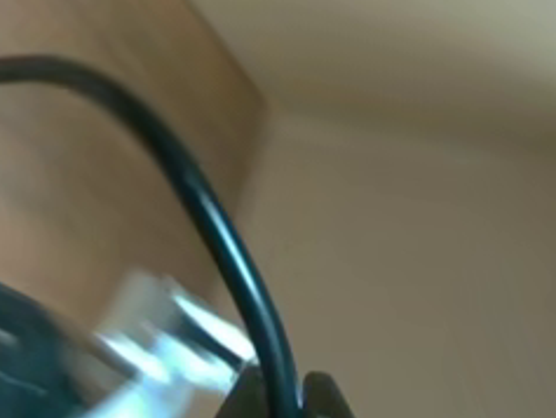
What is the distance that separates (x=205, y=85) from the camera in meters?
0.926

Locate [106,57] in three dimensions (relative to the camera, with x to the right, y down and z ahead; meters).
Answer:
(-0.165, -0.147, 0.727)

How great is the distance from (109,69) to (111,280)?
22.7 centimetres

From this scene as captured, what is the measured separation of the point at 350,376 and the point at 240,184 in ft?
0.989

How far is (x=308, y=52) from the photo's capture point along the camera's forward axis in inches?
35.54

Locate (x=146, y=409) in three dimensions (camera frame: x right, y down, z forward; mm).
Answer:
(-48, 73, 287)

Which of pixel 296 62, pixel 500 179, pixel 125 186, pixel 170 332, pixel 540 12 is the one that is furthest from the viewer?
pixel 500 179

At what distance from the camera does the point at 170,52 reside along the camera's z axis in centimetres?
83.5

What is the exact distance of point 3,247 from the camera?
652 millimetres

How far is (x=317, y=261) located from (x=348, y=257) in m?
0.043

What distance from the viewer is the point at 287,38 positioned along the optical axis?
2.898 feet

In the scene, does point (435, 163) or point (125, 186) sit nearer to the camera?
point (125, 186)

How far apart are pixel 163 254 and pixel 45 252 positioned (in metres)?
0.220

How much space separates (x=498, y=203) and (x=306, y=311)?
29.3cm

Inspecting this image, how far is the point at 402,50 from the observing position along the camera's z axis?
83.0 cm

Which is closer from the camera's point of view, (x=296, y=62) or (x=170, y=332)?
(x=170, y=332)

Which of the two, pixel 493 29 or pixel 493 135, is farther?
pixel 493 135

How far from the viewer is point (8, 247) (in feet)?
2.159

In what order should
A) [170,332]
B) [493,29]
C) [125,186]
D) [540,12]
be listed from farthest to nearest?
[125,186] > [493,29] > [540,12] > [170,332]

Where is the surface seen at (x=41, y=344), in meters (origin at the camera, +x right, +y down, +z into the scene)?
(-0.074, 0.042, 0.243)

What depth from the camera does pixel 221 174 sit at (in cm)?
102.1

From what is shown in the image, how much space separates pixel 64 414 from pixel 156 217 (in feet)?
2.072

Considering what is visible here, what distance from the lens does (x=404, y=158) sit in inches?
41.38
